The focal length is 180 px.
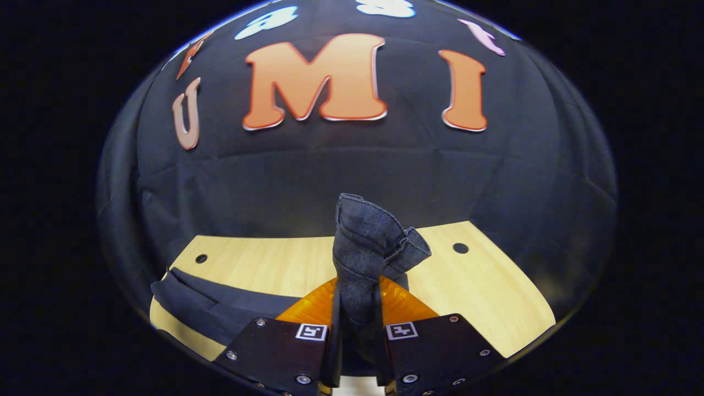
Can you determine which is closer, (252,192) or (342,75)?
(342,75)

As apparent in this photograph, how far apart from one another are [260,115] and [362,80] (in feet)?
0.924

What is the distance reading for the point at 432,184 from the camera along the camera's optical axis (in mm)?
514

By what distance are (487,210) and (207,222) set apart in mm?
1199

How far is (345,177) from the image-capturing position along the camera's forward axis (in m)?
0.484

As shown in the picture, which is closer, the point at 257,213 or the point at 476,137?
the point at 476,137

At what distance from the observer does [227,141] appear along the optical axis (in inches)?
15.59

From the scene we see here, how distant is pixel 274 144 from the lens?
0.417 meters

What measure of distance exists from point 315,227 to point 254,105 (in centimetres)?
47.2

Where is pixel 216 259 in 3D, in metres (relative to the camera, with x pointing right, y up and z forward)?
(-0.483, -0.229, 0.453)

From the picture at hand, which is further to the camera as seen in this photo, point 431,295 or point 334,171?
point 334,171

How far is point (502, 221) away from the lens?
1.949 ft

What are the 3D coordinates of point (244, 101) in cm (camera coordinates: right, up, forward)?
(-29.6, 31.2, 33.4)

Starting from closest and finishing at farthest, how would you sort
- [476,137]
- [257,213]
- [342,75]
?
[342,75]
[476,137]
[257,213]

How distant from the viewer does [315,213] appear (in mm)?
546

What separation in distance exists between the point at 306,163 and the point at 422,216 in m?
0.438

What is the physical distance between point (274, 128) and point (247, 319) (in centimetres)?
52.9

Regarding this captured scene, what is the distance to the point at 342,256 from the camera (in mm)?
119

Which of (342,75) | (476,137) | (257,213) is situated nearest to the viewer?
(342,75)

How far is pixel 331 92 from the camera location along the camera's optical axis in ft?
1.133

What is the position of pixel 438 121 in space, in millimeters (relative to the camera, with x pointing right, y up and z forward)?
(234, 254, 397)

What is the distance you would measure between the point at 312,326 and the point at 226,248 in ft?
2.120

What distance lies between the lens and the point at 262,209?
0.532 metres
